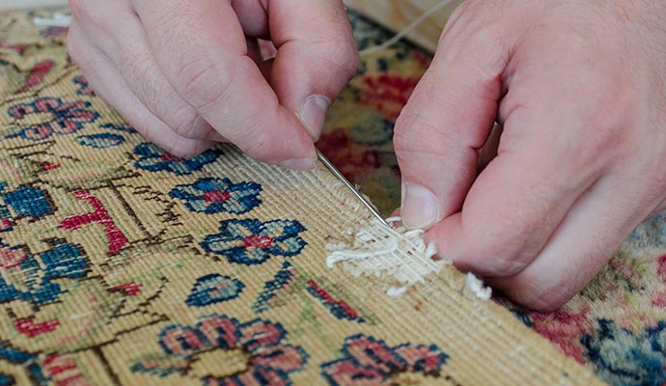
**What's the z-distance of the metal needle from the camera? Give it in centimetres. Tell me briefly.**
33.8 centimetres, roughly.

